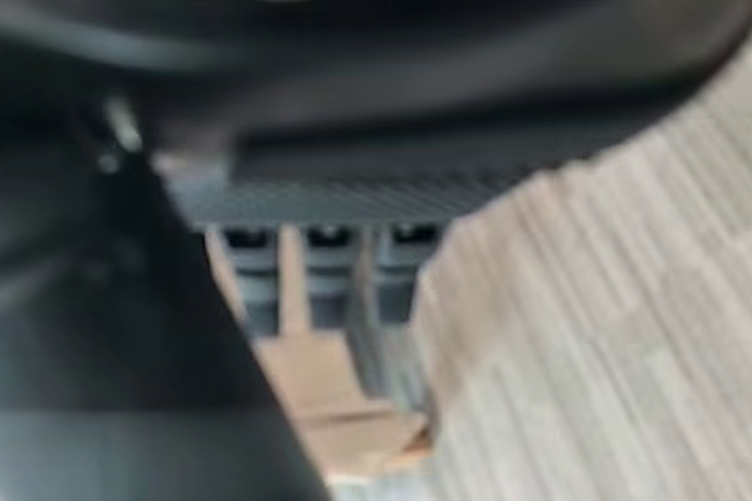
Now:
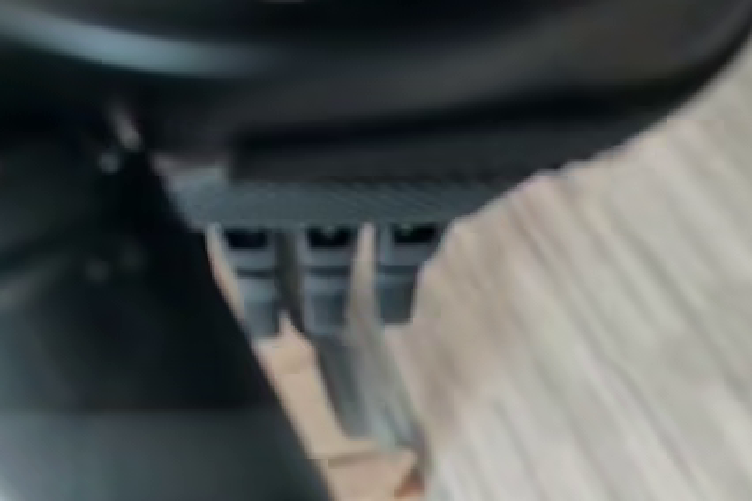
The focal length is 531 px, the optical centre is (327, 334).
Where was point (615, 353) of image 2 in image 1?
[590, 327]
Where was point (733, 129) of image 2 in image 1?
[689, 139]
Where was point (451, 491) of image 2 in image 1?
[454, 447]
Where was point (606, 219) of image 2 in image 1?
[590, 212]
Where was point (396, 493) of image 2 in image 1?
[406, 448]
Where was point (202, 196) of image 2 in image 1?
on the gripper
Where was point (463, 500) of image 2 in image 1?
[464, 456]
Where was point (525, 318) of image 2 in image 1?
[521, 297]
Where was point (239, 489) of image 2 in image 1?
on the gripper
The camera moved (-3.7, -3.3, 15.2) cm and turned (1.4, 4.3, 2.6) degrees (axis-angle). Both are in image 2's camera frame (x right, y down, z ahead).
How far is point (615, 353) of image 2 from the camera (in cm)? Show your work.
Match in image 1: (590, 327)
Lens distortion: small
With the camera's turn undone = (590, 327) rotated by (-1.4, -4.3, -2.6) degrees = (542, 329)
Shift in x = 542 - 615 = -73 px
Pixels from centre = 542 - 327 = 215 px
Depth = (focal length · move right - pixels from centre · move ahead) / shift = (531 · (-3.7) - 215 · 15.2) / (-73) = (-1964.7 - 3268) / (-73) = -5232.7 / (-73) = 71.7 cm
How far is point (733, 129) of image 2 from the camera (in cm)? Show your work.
Match in image 1: (689, 139)
Lens distortion: small
With the camera's turn undone = (689, 139) rotated by (-1.4, -4.3, -2.6) degrees = (622, 148)
Shift in x = 622 - 733 = -111 px
Pixels from centre = 622 - 327 = 295 px
Depth = (focal length · move right - pixels from centre · move ahead) / shift = (531 · (-3.7) - 295 · 15.2) / (-111) = (-1964.7 - 4484) / (-111) = -6448.7 / (-111) = 58.1 cm
